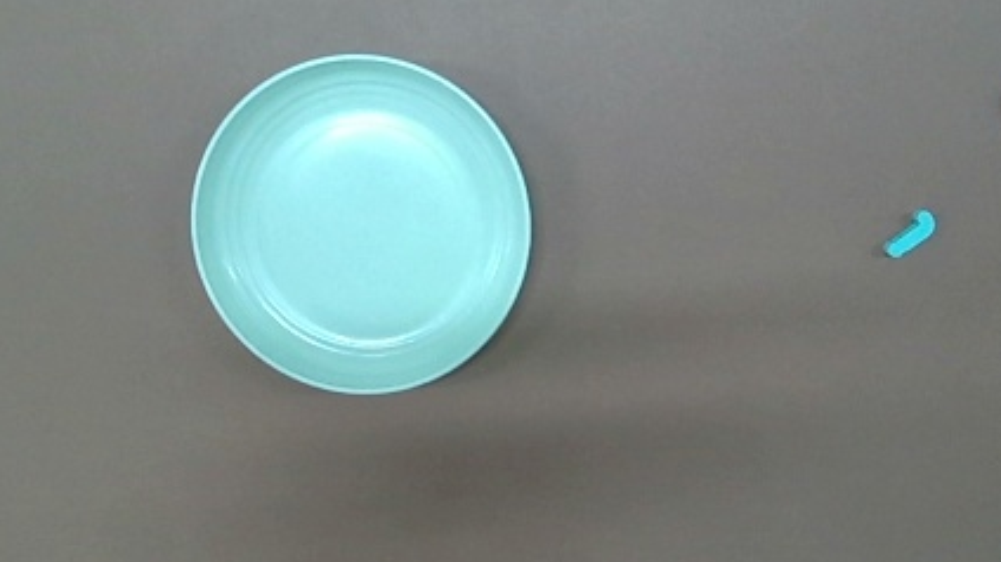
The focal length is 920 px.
Question: I need the width of the green plate. Report lengths in centimetres.
Answer: 19.7 cm.

